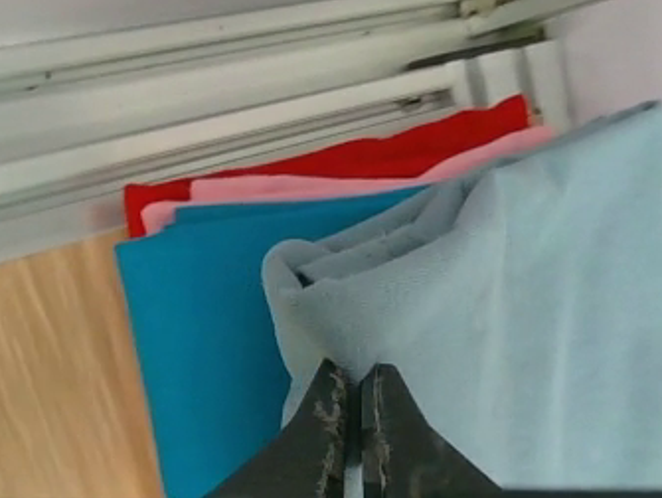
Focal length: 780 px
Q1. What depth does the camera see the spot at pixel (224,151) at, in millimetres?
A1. 306 millimetres.

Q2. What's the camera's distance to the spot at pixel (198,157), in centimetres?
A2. 30.0 centimetres.

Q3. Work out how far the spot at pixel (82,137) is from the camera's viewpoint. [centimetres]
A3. 29.3 centimetres.

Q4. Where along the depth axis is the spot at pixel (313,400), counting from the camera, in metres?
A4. 0.124 metres.

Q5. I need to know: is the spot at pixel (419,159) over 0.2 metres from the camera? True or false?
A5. True.

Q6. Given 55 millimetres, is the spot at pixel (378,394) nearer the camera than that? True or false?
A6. False.

